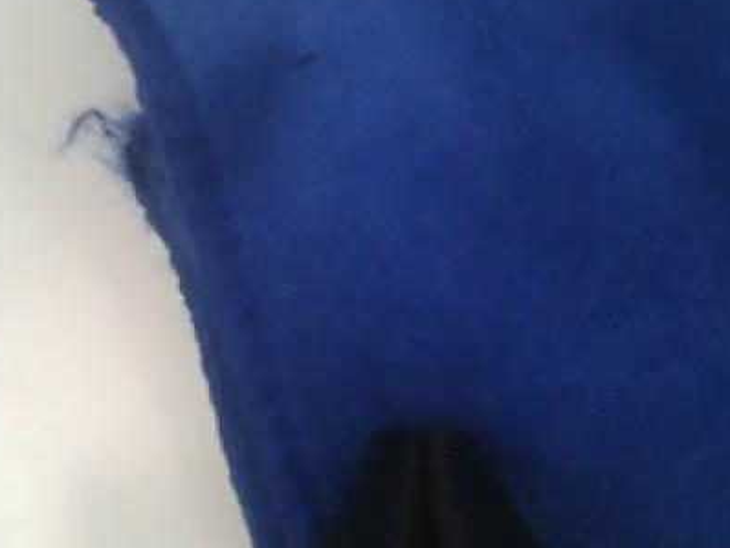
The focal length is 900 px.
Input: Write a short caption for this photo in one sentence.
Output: A close-up of a dark blue cloth lying on a pale surface.
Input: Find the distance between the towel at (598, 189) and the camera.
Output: ~4.5 in
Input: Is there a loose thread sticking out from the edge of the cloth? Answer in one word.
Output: Yes
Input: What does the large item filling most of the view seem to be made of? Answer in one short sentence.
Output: It seems to be made of soft fabric.
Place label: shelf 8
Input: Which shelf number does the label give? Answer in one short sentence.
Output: The label gives shelf 8.
